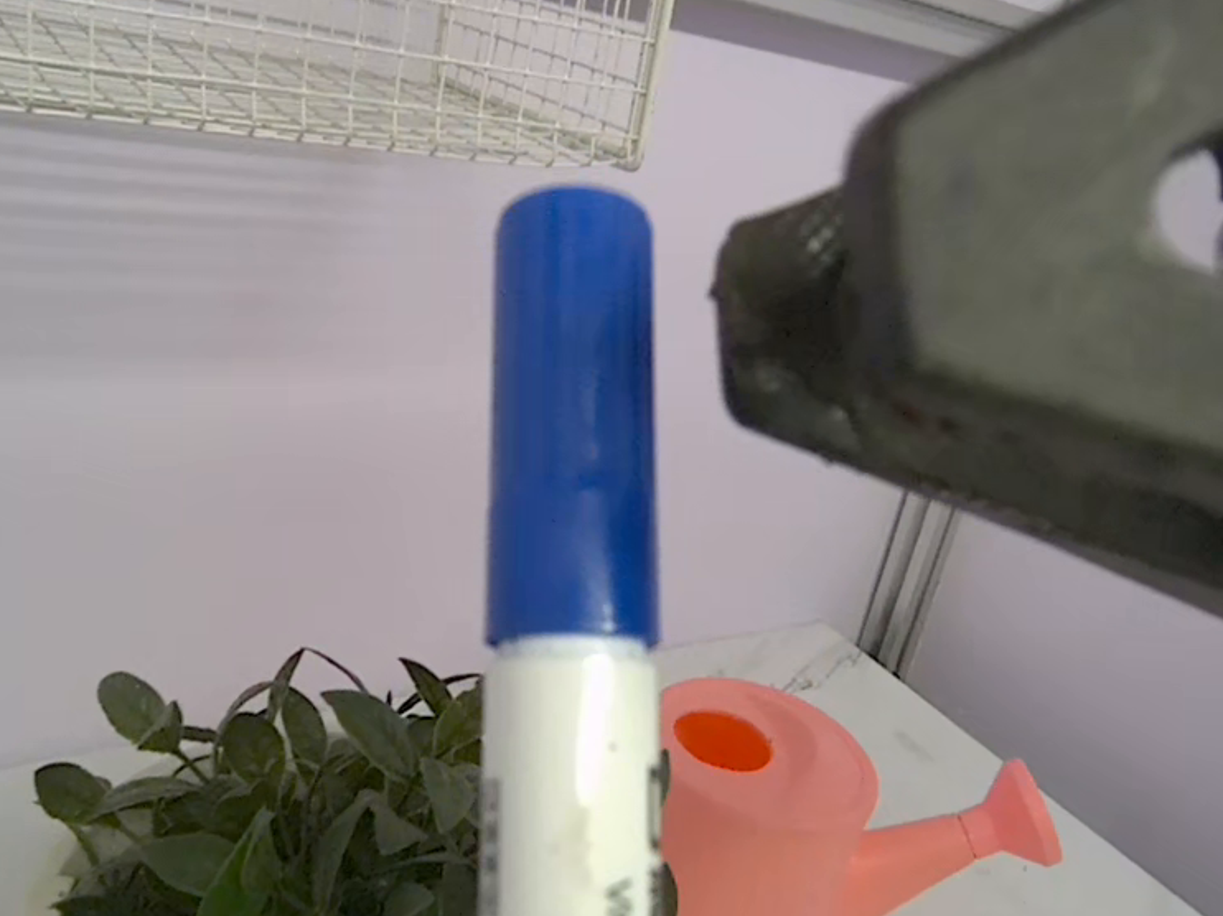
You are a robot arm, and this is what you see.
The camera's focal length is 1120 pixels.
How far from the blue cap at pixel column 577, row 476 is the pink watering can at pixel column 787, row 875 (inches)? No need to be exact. 14 in
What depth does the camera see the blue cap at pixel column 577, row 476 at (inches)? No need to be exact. 3 in
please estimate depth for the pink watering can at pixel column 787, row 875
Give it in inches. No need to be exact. 16 in
